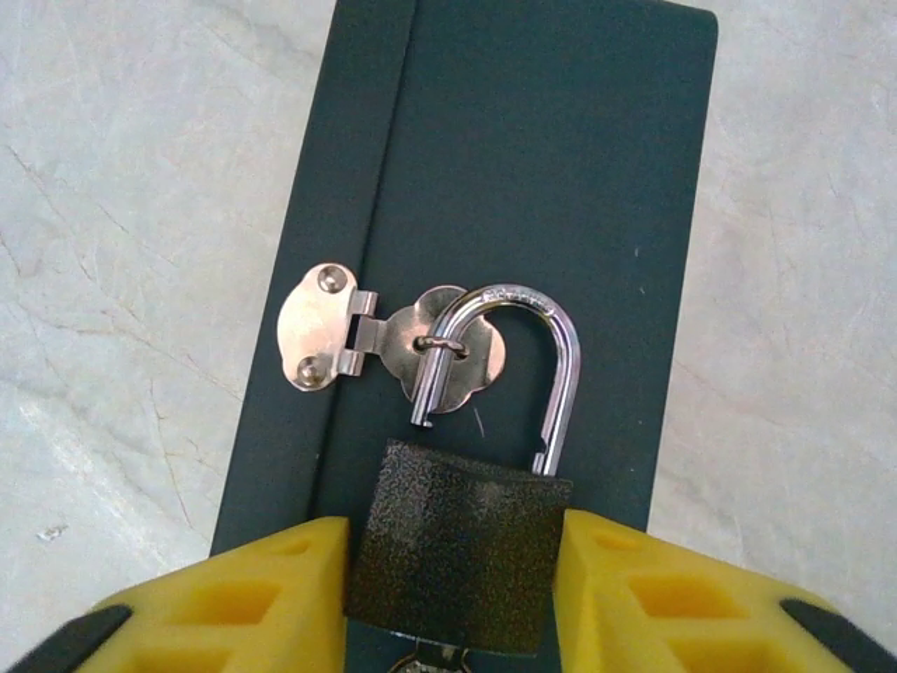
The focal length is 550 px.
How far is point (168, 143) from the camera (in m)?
0.23
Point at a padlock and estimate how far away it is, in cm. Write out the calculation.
Location: (453, 571)
Edge pixels: (388, 443), (571, 487)
Size in pixels = √((571 - 388)² + (487 - 443)²) = 188 px
Physical size ≈ 2.9 cm
Depth = focal length × physical size / size in pixels = 550 × 2.9 / 188 = 8.5 cm
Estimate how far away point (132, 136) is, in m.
0.23
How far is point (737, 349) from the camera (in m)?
0.23
